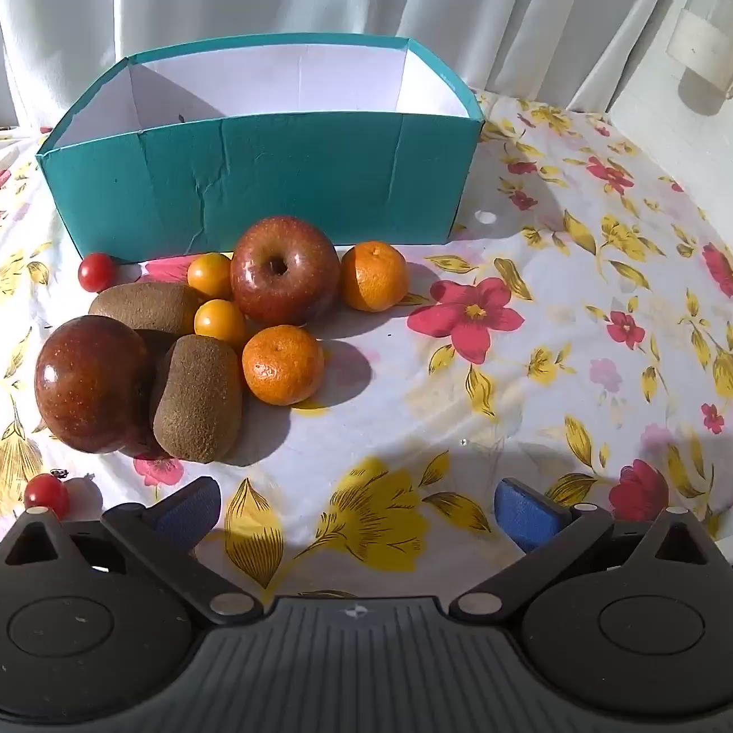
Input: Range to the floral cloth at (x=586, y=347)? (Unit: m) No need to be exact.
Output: The camera is 0.27m from the floral cloth at (x=586, y=347).
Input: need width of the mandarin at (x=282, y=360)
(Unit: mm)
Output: 42mm wide.
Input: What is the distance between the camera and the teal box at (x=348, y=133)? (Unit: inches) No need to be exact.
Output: About 8in.
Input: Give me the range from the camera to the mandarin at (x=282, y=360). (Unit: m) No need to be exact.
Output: I'd estimate 0.21m.
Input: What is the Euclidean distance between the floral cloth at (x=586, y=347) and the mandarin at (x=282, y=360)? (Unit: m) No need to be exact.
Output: Just about 0.22m.
